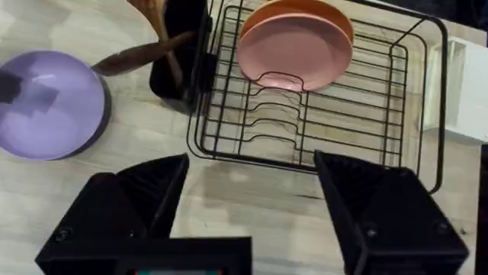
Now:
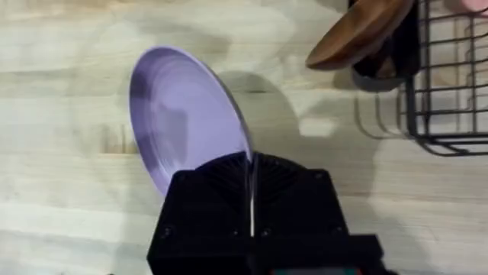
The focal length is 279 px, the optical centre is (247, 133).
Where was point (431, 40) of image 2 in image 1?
[229, 89]
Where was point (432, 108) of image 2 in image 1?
[220, 135]
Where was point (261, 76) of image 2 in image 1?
[105, 81]
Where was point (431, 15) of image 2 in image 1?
[232, 74]
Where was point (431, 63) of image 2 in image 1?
[225, 105]
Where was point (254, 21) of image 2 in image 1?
[111, 38]
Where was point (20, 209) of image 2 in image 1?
out of view
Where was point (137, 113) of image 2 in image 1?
out of view
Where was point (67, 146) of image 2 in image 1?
out of view
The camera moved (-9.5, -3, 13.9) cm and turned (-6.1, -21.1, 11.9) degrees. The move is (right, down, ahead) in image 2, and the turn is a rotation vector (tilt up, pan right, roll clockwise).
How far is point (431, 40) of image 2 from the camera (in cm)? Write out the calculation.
Same point in image 1: (229, 89)
Lens distortion: small
With the camera's turn undone = (229, 89) rotated by (6.1, 21.1, -11.9) degrees = (322, 49)
Parallax in x = 322 - 431 = -109 px
Pixels from centre = 322 - 247 = 75 px
Depth = (focal length * move right - pixels from centre * move ahead) / parallax = (279 * (-9.5) - 75 * 13.9) / (-109) = (-2650.5 - 1042.5) / (-109) = -3693 / (-109) = 33.9 cm
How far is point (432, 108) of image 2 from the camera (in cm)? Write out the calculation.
Same point in image 1: (220, 135)
Lens distortion: small
With the camera's turn undone = (220, 135) rotated by (6.1, 21.1, -11.9) degrees = (322, 99)
Parallax in x = 322 - 432 = -110 px
Pixels from centre = 322 - 247 = 75 px
Depth = (focal length * move right - pixels from centre * move ahead) / parallax = (279 * (-9.5) - 75 * 13.9) / (-110) = (-2650.5 - 1042.5) / (-110) = -3693 / (-110) = 33.6 cm
